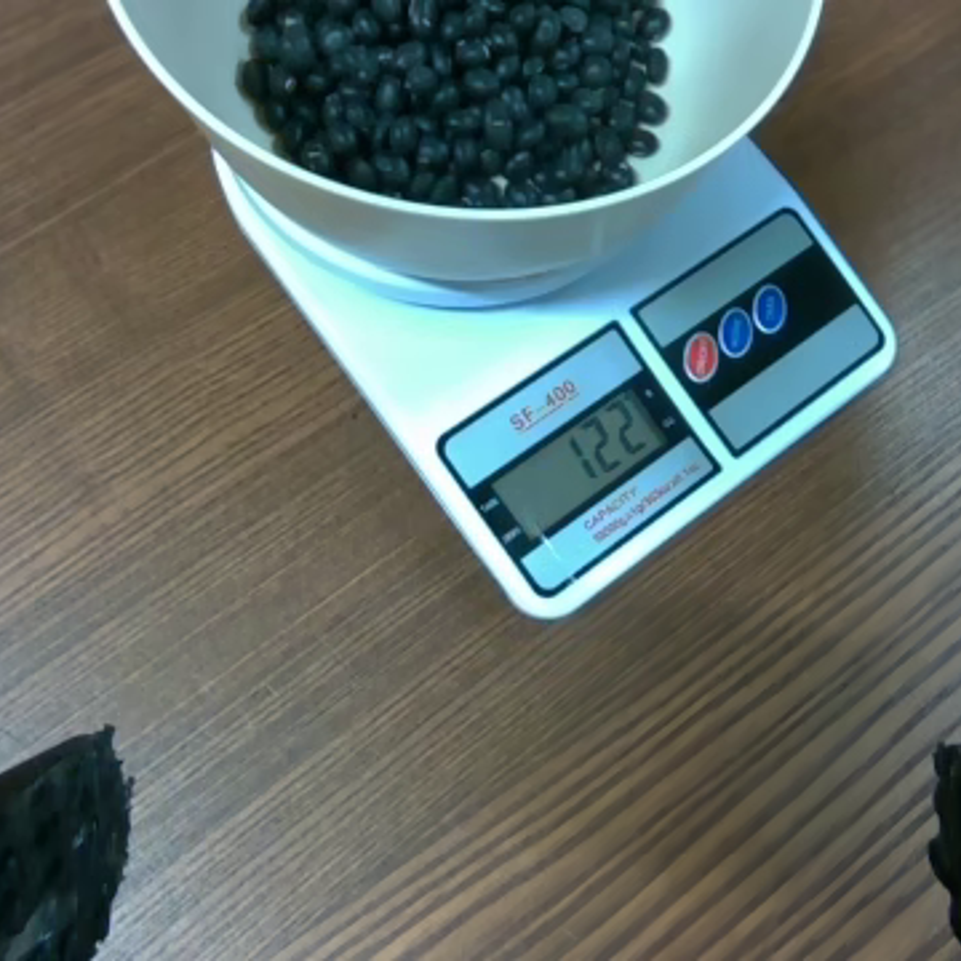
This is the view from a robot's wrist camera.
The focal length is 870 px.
1. In the tool frame, where vertically is the white bowl at pixel (740, 41) compared with the gripper's line of pointing, in mm?
up by 77 mm
2. Is the fingertip distance to the scale at pixel (591, 391) shorter than 400 mm?
yes
3. Please estimate how far the display at pixel (615, 439) lies ahead of the gripper tips along its pointing axis. Give it in mm.
about 166 mm
4. How far should you strafe to line up with the display at pixel (615, 439), in mm?
right by 19 mm
5. What's the left-right separation from the fingertips to the white bowl at pixel (740, 41), in mm?
right by 51 mm
6. How far forward until the jaws are level with the white bowl at pixel (740, 41), in mm?
about 187 mm
